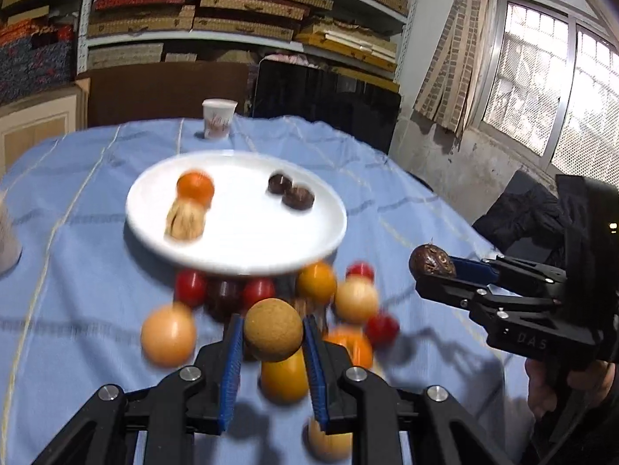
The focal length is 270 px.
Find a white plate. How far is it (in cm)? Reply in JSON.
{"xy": [241, 255], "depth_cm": 26.9}
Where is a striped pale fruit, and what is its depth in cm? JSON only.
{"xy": [185, 226], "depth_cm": 25.1}
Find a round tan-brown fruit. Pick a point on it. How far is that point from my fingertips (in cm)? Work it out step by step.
Where the fingertips would meet: pixel (271, 327), depth: about 13.1 cm
Round tan-brown fruit: pixel (272, 329), depth: about 10.7 cm
Forward = object depth - fingertip depth = 10.7 - 13.1 = -2.4 cm
Right of the fingertips: about 0.0 cm
Down from the fingertips: about -0.5 cm
Total distance = sqrt(forward^2 + right^2 + down^2) = sqrt((-2.4)^2 + 0.0^2 + (-0.5)^2) = 2.5 cm
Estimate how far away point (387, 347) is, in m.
0.219
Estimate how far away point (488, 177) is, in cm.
108.1
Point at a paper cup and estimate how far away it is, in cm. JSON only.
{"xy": [219, 118], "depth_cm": 49.7}
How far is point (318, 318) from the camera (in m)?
0.210
